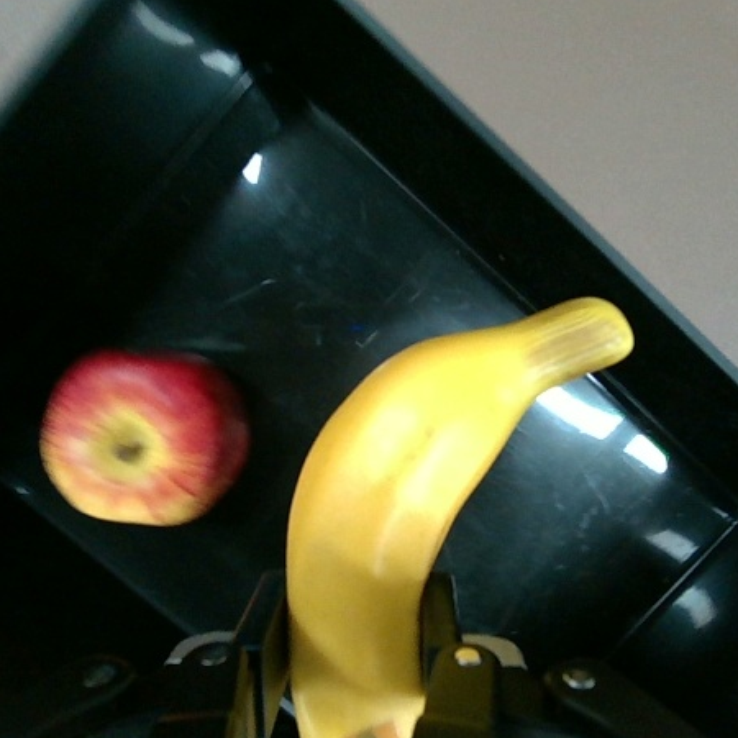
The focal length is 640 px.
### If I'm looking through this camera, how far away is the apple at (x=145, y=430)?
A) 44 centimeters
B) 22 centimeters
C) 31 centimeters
B) 22 centimeters

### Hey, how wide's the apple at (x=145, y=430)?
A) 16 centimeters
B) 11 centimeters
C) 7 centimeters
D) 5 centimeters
C) 7 centimeters

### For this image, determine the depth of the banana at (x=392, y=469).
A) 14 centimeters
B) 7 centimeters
A) 14 centimeters

